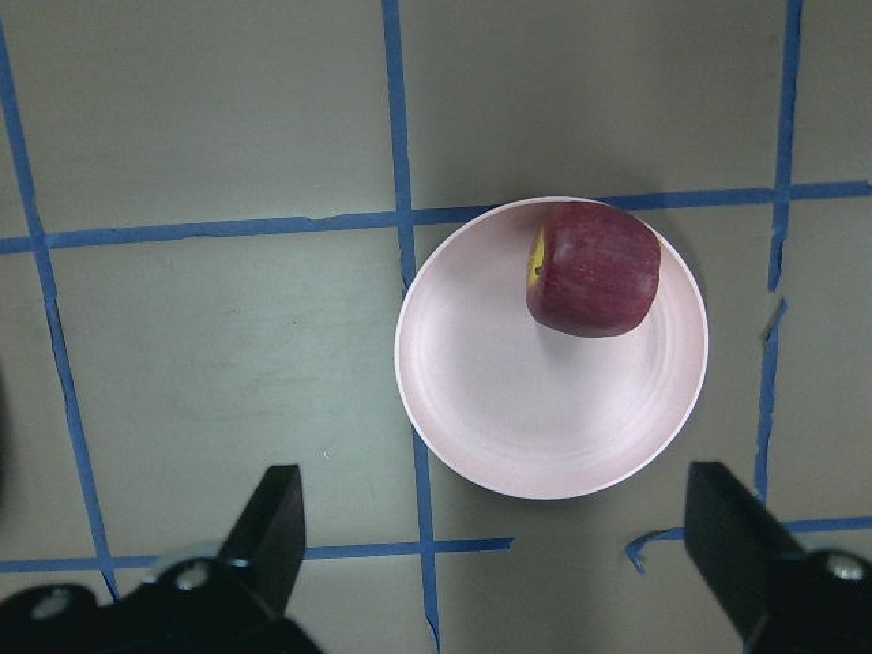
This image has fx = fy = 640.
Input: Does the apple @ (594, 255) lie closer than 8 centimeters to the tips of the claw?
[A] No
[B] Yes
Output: A
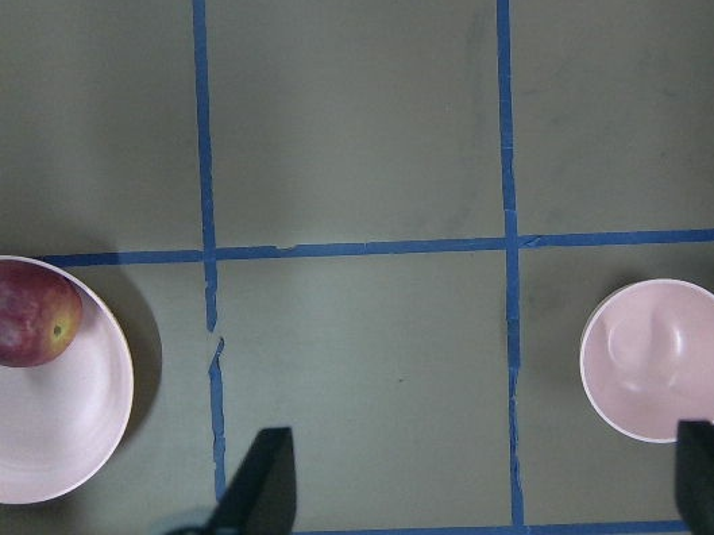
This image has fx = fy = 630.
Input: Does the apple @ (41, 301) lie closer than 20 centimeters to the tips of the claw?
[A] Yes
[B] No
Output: B
